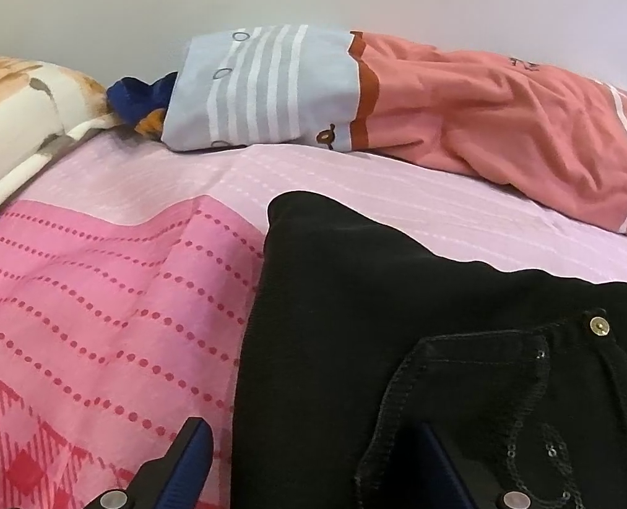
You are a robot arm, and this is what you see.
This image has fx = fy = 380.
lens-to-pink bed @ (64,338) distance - 13.4 cm.
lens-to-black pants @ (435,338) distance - 11.5 cm.
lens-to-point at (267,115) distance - 26.6 cm.
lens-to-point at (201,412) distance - 12.2 cm.
